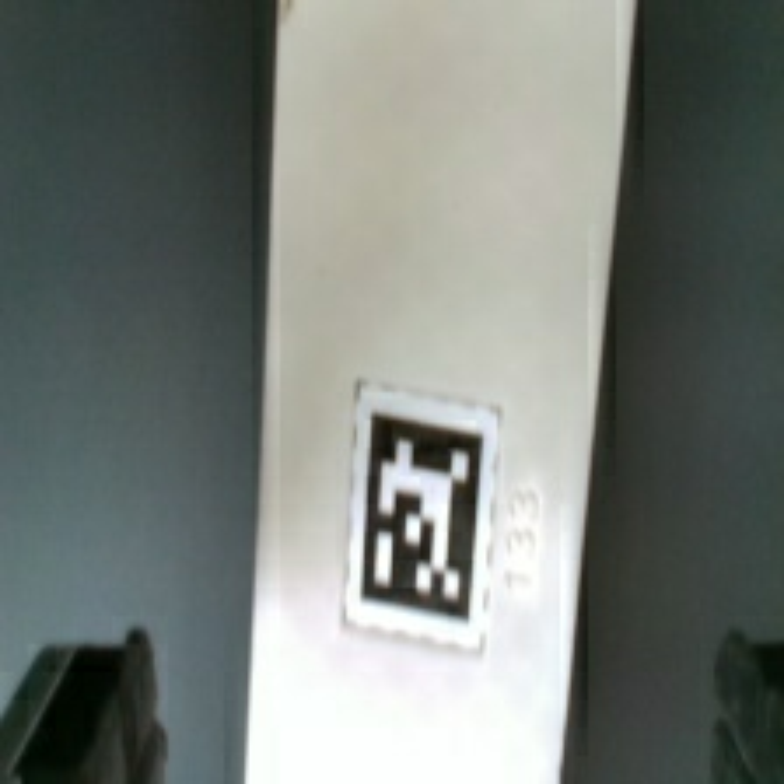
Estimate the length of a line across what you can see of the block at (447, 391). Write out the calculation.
Real size ≈ 6.0 cm
Edge pixels: (265, 384), (597, 398)
Size in pixels = √((597 - 265)² + (398 - 384)²) = 332 px
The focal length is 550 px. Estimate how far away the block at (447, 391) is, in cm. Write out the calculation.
Depth = focal length · real size / size in pixels = 550 · 6.0 / 332 = 9.9 cm
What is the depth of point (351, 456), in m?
0.101
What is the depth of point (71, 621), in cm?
13.6
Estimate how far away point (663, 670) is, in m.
0.135
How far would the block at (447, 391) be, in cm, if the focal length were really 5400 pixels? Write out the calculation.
Depth = focal length · real size / size in pixels = 5400 · 6.0 / 332 = 97.6 cm
